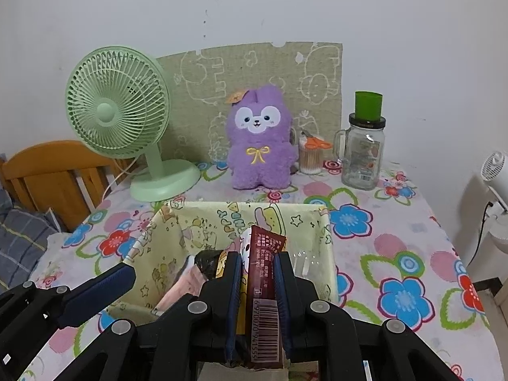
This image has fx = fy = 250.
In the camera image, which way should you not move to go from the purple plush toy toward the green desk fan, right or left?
Right
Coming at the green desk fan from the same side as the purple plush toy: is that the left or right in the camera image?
Right
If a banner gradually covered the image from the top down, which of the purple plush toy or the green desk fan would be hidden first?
The green desk fan
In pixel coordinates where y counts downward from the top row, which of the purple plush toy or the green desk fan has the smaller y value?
The green desk fan
